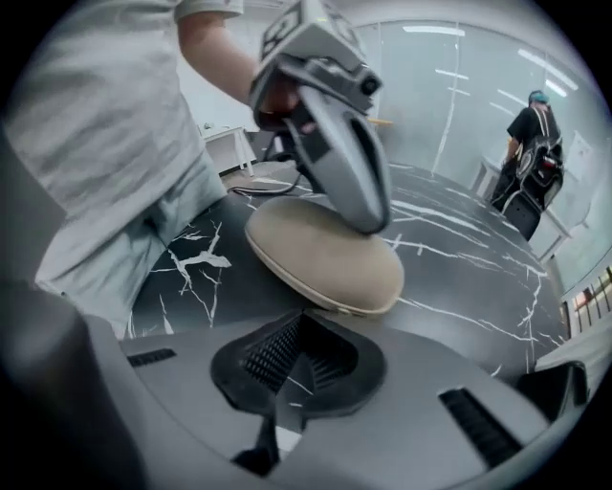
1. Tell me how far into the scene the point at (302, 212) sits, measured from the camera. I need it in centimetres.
11.5
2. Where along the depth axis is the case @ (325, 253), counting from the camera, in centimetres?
9.9
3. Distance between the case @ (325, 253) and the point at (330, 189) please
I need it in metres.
0.044
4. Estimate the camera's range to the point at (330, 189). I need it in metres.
0.093
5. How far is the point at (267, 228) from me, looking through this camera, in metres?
0.118
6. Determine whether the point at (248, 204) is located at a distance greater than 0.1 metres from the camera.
yep
